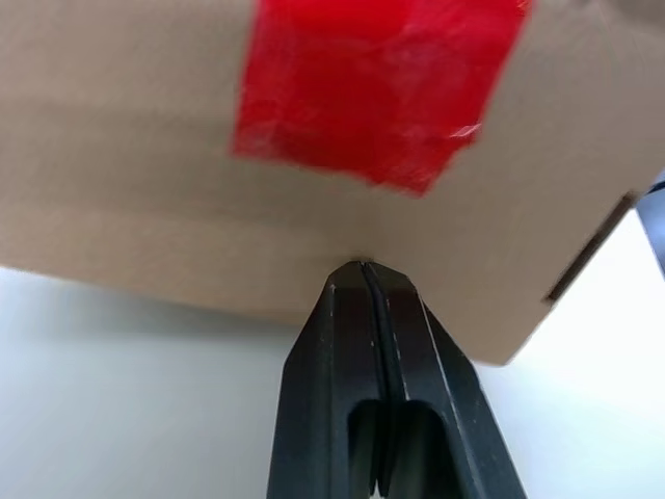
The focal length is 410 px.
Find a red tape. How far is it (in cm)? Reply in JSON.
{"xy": [370, 88], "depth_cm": 6.8}
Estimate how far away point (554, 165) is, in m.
0.078
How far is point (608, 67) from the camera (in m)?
0.068
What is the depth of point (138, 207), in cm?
8.5
